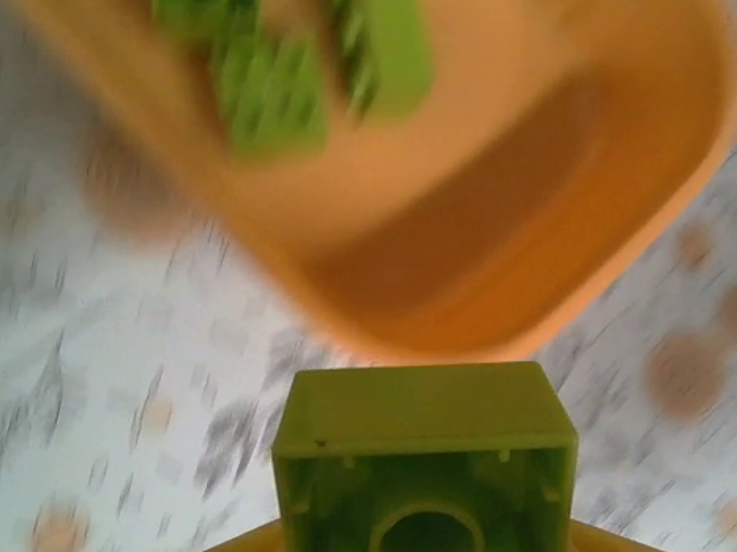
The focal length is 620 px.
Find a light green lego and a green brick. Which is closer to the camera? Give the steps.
Light green lego: at (267, 79), depth ≈ 19.3 cm
Green brick: at (425, 480), depth ≈ 7.6 cm
Comparison: 7.6 < 19.3
Closer: green brick
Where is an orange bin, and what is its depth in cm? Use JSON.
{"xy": [445, 235], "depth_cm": 22.7}
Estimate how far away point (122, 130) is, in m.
0.202
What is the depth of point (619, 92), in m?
0.227
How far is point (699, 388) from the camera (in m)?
0.260
